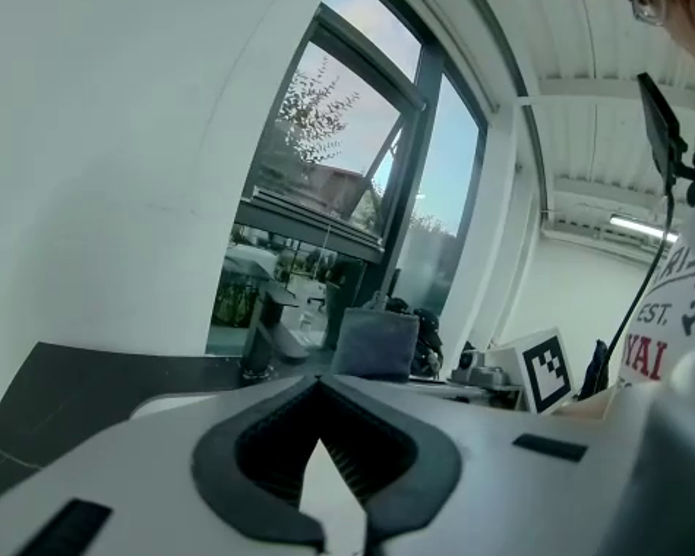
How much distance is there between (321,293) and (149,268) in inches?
33.27

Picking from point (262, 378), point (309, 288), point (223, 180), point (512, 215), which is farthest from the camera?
point (512, 215)

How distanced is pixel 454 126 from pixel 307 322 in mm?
1674

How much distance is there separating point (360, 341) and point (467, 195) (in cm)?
195.3

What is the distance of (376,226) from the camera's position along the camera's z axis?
1065mm

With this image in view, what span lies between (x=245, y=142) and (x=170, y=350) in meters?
0.433

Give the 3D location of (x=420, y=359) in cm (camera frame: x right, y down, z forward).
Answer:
(47.8, 52.3, 138.5)

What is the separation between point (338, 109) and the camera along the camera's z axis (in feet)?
2.548

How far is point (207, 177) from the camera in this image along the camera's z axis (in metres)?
0.316

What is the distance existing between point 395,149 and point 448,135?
661mm

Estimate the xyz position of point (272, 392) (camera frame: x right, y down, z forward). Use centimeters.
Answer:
(-3.1, 5.0, 8.5)

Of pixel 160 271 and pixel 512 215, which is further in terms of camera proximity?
pixel 512 215

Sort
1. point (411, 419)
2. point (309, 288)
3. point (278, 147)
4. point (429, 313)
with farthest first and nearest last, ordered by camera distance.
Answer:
point (429, 313) → point (309, 288) → point (278, 147) → point (411, 419)

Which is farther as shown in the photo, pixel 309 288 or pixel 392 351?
pixel 309 288

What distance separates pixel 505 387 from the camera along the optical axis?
0.490ft

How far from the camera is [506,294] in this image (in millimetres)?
2186

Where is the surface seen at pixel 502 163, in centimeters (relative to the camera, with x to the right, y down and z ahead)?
(123.6, -87.1, 146.0)

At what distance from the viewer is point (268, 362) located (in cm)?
40.2

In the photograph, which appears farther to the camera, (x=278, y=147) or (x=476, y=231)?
(x=476, y=231)

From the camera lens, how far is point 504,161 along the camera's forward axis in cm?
145.4

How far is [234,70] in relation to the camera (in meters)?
0.277

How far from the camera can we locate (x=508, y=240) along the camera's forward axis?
7.191ft

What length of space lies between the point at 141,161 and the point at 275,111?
0.507 meters
